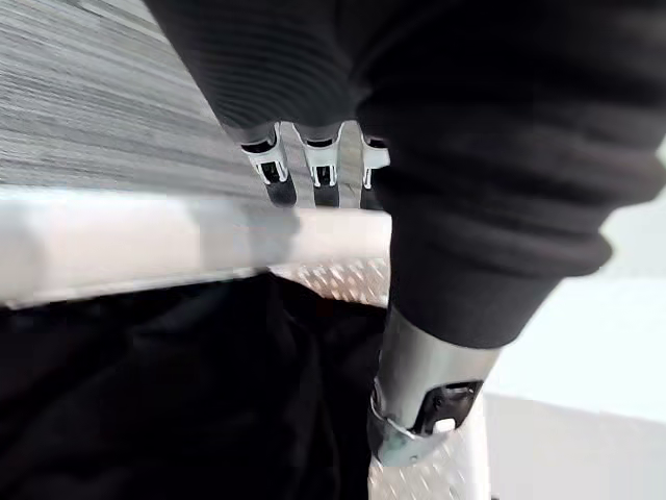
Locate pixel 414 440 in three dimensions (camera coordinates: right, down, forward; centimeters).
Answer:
(1.7, 4.2, 7.5)

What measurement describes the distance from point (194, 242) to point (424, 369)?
0.087 metres

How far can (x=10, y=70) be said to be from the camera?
0.431m

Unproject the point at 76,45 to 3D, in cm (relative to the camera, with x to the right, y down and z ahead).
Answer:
(-42.1, -33.9, 49.2)

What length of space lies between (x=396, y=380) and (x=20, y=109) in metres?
0.642

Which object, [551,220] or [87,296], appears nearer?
[551,220]

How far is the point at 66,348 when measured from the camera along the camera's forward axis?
0.113 m

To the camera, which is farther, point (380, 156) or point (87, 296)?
point (380, 156)

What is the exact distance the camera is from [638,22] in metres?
0.035

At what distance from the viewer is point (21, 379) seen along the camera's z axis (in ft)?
0.346

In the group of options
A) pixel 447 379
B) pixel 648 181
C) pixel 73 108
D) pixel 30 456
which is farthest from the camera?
pixel 73 108

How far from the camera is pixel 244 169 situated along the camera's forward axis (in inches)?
27.74

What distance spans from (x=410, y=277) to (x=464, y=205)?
17 millimetres

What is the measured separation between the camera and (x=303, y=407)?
0.162 meters

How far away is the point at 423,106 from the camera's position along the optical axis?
0.150 ft

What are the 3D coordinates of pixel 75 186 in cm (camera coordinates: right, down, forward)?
(-41.1, -11.3, 48.4)

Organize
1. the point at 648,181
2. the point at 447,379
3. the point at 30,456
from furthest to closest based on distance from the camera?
the point at 30,456 → the point at 447,379 → the point at 648,181

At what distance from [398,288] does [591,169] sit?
37mm

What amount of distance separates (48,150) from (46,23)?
196mm

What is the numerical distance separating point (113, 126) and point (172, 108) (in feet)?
0.368

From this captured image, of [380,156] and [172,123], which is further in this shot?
[172,123]

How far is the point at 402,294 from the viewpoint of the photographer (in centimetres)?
6.5

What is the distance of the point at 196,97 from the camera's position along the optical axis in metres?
0.634
